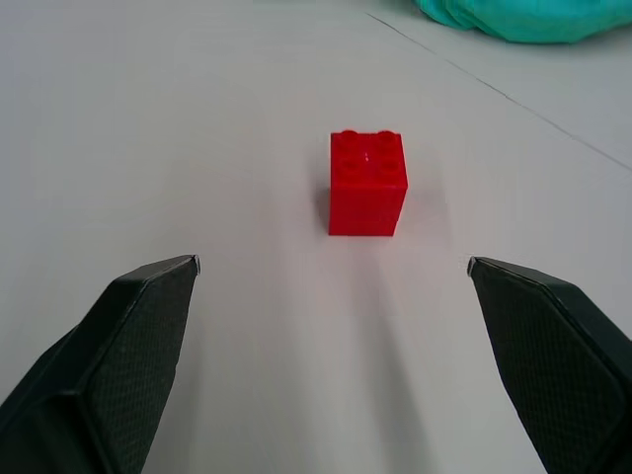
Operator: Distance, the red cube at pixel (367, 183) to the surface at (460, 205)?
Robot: roughly 6.5 centimetres
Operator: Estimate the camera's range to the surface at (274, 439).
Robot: roughly 13.4 centimetres
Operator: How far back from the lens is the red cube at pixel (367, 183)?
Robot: roughly 15.7 centimetres
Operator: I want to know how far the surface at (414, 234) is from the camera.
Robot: roughly 18.7 centimetres
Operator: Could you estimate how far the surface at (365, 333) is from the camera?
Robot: roughly 15.9 centimetres
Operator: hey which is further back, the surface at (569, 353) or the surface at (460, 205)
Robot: the surface at (460, 205)
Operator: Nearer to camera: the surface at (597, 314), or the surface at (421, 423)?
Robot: the surface at (597, 314)
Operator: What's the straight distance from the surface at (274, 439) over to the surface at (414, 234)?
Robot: roughly 10.8 centimetres
